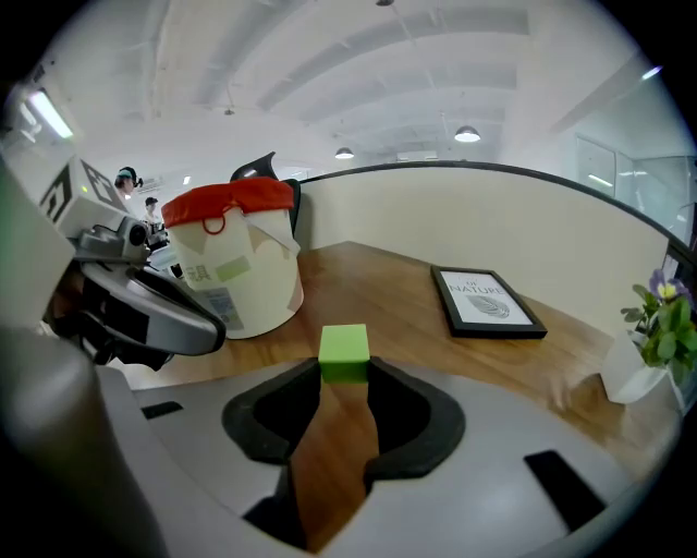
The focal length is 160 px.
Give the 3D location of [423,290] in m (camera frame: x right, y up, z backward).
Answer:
(0.142, -0.029, -0.288)

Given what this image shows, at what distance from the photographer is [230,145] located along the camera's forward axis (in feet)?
9.195

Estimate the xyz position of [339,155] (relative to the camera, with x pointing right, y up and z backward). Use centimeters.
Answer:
(-19.6, 329.4, -394.6)

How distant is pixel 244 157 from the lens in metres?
3.192

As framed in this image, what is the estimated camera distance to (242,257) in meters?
0.167

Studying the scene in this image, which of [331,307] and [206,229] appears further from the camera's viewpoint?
[331,307]

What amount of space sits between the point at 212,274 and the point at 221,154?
15.640 ft

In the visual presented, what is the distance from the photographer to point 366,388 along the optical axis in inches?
5.41

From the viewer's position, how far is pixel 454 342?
17.3 centimetres

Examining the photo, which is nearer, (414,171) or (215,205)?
(215,205)

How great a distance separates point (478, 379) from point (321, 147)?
593.2 centimetres

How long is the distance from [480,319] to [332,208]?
2.053 feet

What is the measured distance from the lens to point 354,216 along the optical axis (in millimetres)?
605

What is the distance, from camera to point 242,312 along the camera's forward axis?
186mm

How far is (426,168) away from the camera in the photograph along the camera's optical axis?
40.5cm

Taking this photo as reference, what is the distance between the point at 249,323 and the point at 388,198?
511 mm

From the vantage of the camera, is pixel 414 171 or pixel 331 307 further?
pixel 414 171
